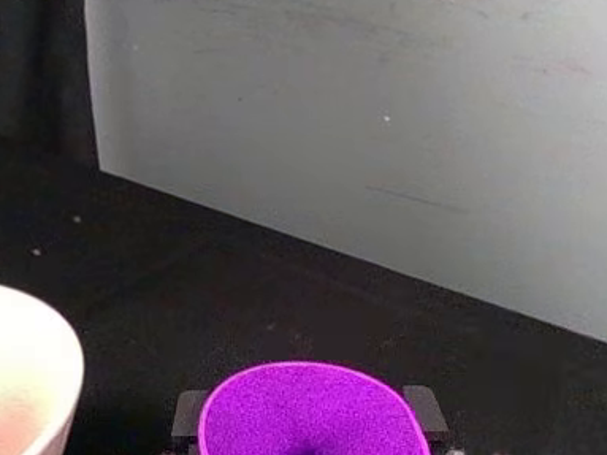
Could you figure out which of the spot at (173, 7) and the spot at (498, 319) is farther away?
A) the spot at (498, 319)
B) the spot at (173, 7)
B)

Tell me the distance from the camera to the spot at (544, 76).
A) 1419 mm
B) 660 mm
B)

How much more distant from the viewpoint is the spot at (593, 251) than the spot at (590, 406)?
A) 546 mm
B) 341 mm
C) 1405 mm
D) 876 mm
B)

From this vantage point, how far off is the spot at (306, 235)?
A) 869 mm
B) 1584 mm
A)

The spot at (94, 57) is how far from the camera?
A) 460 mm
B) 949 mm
B)

